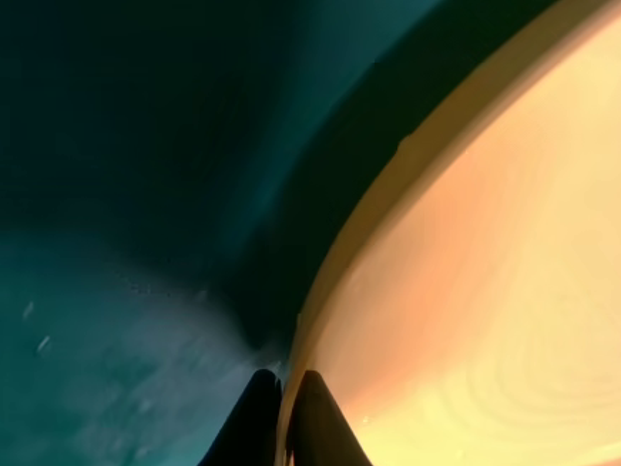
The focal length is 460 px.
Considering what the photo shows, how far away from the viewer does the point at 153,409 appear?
106 millimetres

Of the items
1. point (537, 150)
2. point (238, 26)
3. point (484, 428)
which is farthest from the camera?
point (484, 428)

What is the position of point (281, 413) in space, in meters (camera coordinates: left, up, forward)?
(0.005, -0.032, 0.082)

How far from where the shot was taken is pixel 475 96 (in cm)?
7.8

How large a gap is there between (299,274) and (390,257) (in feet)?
0.059

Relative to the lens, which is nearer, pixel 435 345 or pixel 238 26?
pixel 238 26

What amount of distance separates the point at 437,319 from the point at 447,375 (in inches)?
0.73

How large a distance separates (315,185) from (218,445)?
0.043m

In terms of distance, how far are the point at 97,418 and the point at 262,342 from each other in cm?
4.3

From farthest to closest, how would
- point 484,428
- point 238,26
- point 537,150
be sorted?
1. point 484,428
2. point 537,150
3. point 238,26

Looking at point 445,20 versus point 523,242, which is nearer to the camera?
point 445,20

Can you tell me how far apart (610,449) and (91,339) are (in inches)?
6.11

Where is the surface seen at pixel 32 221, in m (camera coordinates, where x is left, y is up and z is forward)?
(0.046, 0.002, 0.074)

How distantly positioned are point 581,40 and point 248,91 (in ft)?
0.179

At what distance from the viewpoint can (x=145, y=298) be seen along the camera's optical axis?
0.289ft

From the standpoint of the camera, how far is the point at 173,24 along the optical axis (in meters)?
0.063

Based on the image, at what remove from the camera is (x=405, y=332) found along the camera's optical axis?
10.1 centimetres

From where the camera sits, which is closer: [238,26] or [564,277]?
[238,26]

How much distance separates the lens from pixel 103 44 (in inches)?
2.43

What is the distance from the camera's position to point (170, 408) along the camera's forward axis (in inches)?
4.23

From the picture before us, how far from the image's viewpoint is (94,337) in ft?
0.297

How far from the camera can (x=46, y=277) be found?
0.080 meters

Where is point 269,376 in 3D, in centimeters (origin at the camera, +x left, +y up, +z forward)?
(0.8, -2.8, 8.8)
